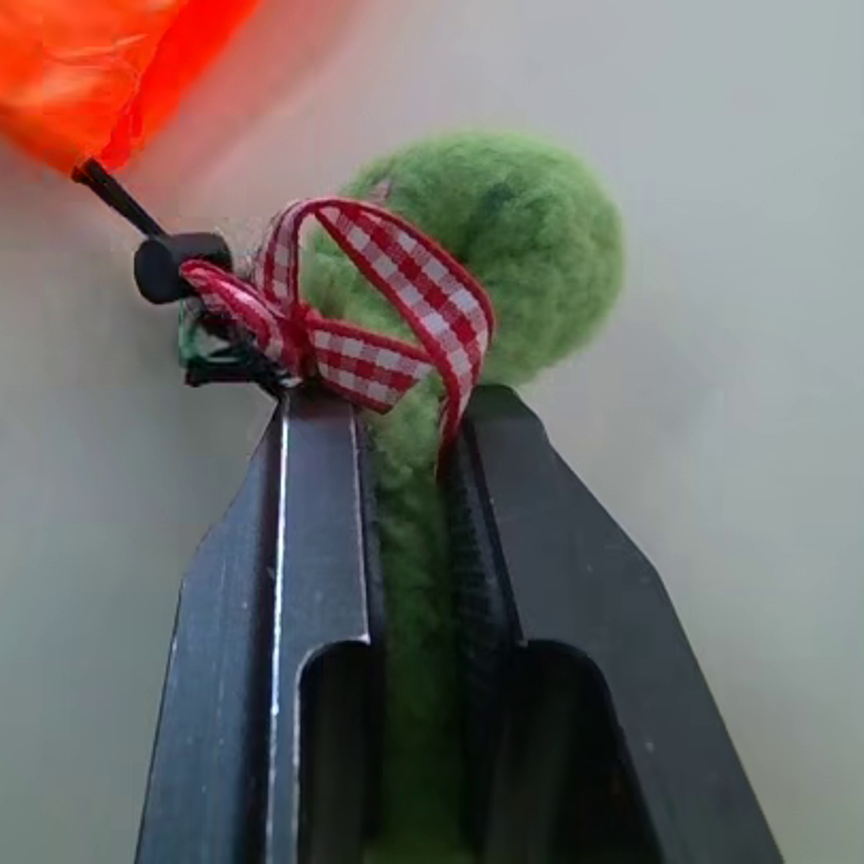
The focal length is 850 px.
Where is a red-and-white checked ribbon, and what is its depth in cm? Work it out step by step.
Pixel: (435, 294)
Endpoints: (304, 378), (387, 212)
Size in pixels = sqrt((387 - 304)**2 + (378 - 212)**2) = 186 px
Real size ~ 1.9 cm
Depth = focal length * real size / size in pixels = 850 * 1.9 / 186 = 8.7 cm
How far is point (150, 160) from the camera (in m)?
0.14
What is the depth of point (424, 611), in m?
0.07
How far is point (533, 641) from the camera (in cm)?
5.8
